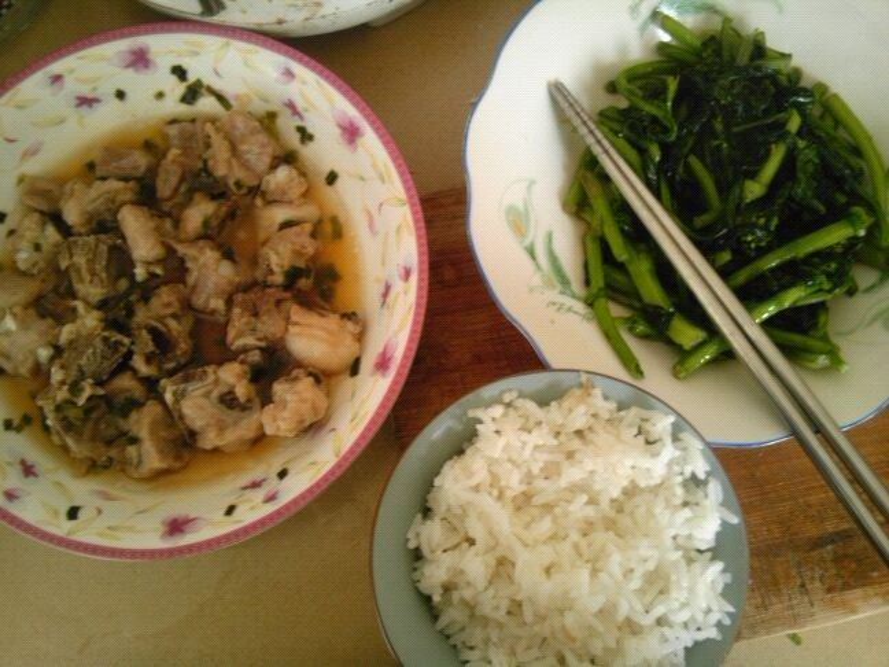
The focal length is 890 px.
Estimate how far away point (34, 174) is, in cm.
39.3
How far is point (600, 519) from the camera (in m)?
0.312
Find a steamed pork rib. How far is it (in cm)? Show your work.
Position in the image: (146, 428)
Opposite edges: (118, 375), (166, 471)
Apparent span = sqrt((166 - 118)^2 + (471 - 375)^2) = 107 px
Real span ≈ 4.3 cm
Distance = focal length * real span / apparent span = 890 * 4.3 / 107 = 35.8 cm
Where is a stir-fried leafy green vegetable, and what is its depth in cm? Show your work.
Position in the image: (731, 196)
Opposite edges: (723, 21), (729, 353)
Apparent span = sqrt((729 - 723)^2 + (353 - 21)^2) = 332 px
Real span ≈ 12.9 cm
Distance = focal length * real span / apparent span = 890 * 12.9 / 332 = 34.6 cm
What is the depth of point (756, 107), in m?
0.347
